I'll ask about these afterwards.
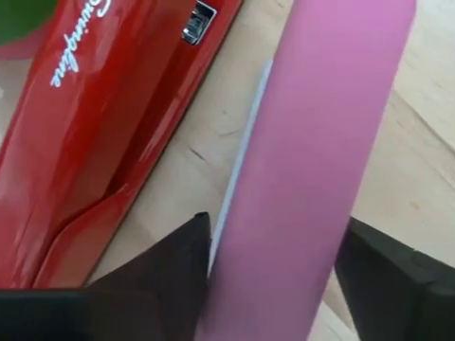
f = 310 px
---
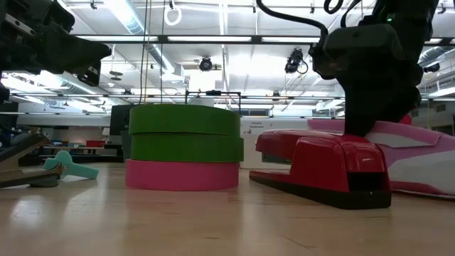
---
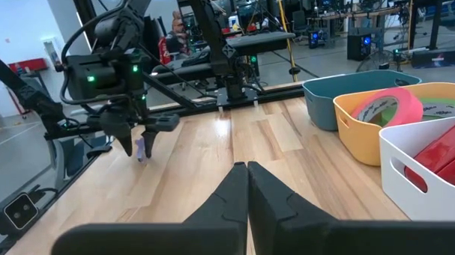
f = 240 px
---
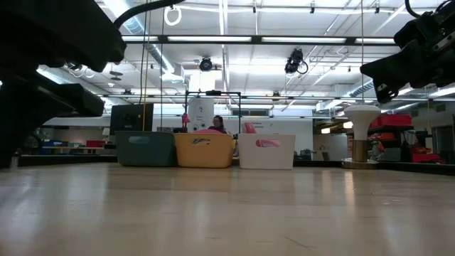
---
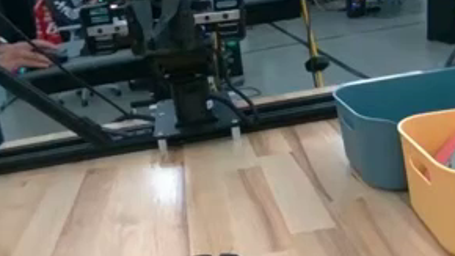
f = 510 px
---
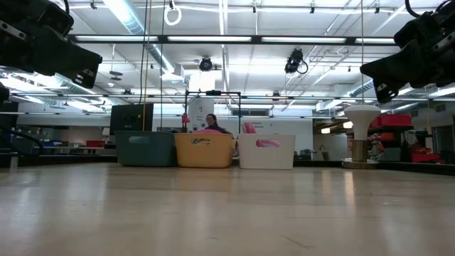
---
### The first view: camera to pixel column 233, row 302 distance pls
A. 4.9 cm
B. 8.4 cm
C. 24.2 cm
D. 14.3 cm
B. 8.4 cm

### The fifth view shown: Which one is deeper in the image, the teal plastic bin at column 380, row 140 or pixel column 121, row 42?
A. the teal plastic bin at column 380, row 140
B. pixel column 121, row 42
B. pixel column 121, row 42

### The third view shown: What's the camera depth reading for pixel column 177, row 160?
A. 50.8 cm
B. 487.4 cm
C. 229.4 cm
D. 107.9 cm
A. 50.8 cm

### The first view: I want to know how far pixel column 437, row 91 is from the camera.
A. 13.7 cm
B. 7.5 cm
A. 13.7 cm

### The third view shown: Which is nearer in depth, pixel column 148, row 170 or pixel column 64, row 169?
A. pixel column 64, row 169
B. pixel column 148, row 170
B. pixel column 148, row 170

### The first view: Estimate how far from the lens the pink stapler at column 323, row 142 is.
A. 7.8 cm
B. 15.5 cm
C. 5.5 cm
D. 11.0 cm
A. 7.8 cm

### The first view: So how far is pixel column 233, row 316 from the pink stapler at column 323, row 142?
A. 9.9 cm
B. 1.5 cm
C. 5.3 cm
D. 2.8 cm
C. 5.3 cm

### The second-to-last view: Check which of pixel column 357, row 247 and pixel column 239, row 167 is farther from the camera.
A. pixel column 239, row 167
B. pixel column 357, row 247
A. pixel column 239, row 167

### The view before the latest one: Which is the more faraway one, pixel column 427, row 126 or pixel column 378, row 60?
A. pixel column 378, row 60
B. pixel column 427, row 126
A. pixel column 378, row 60

